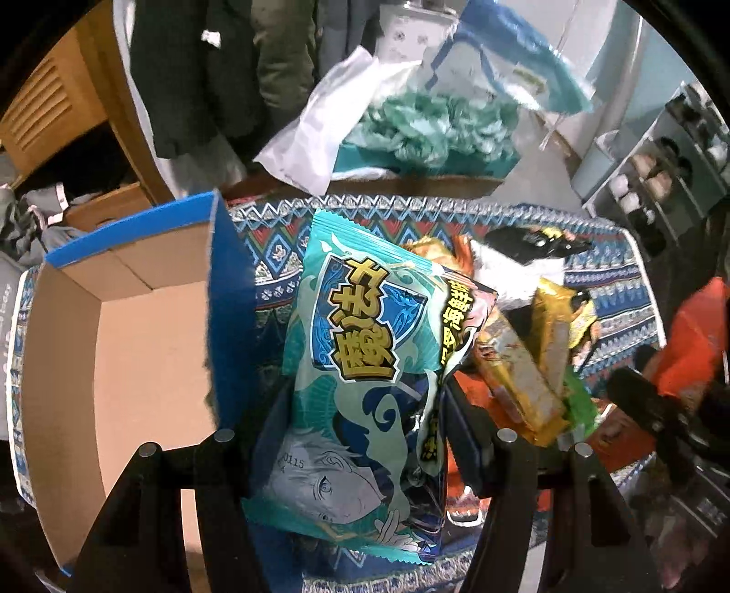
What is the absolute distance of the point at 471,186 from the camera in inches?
17.82

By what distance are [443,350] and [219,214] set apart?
0.157 m

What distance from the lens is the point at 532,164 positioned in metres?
1.001

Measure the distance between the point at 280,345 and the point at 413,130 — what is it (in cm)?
30.6

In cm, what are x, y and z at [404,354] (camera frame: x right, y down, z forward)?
(1.7, 1.9, 11.1)

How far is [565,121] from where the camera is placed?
105.2 centimetres

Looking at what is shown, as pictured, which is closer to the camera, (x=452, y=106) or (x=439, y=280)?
(x=439, y=280)

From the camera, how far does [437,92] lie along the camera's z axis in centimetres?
39.5

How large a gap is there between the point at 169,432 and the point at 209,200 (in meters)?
0.210

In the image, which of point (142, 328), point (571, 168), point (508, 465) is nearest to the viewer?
point (508, 465)

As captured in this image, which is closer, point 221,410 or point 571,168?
point 221,410

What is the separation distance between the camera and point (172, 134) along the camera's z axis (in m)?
0.309

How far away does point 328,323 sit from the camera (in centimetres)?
11.4

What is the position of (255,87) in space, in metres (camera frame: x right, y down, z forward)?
(-0.168, -0.339, 0.310)

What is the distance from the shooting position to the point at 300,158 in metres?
0.360

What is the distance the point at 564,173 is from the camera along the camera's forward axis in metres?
1.036

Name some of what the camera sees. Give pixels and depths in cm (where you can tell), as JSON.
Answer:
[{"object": "teal snack bag", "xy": [365, 365], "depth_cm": 10.9}, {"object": "open blue cardboard box", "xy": [114, 346]}]

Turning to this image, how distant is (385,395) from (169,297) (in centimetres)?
25.7
